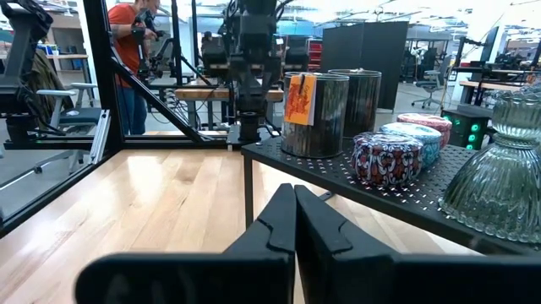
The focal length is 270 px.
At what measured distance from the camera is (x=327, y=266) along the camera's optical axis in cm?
6.4

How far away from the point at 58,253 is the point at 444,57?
439.9cm

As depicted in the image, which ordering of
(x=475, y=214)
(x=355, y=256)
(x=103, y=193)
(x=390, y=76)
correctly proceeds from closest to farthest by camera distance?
1. (x=355, y=256)
2. (x=475, y=214)
3. (x=103, y=193)
4. (x=390, y=76)

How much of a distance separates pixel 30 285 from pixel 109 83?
53.2cm

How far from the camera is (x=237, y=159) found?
0.685 m

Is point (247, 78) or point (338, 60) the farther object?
point (338, 60)

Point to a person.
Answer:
(135, 51)

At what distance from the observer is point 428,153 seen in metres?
0.300

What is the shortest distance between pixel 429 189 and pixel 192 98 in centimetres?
109.9

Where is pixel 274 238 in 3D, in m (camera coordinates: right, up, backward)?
(0.001, -0.020, -0.064)

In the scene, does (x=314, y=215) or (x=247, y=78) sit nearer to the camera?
(x=314, y=215)

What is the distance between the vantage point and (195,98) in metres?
1.200

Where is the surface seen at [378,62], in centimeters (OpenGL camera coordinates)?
(125.6, 105.1, -318.4)

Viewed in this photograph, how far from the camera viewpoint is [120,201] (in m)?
0.483

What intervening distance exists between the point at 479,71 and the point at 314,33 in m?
1.804

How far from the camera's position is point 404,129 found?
1.023 ft

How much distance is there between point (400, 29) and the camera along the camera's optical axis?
304.3 cm

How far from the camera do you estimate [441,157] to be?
0.337m
